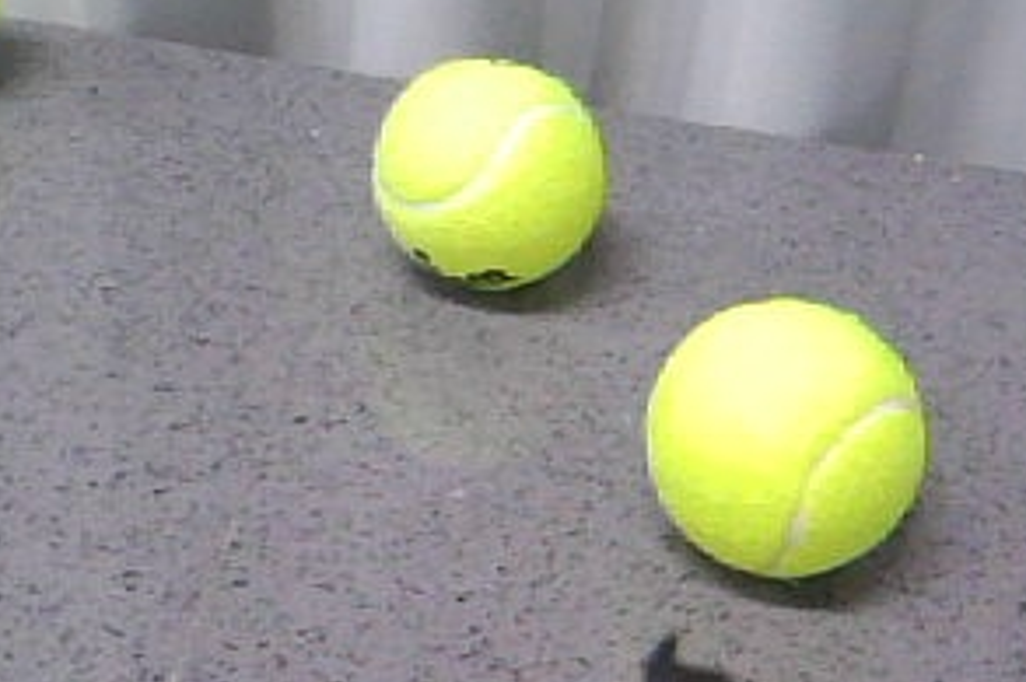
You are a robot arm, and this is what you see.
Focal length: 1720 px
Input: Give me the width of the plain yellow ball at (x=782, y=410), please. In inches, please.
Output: Something like 2.6in.
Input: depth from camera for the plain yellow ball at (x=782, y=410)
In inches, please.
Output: I'd say 15.3in.
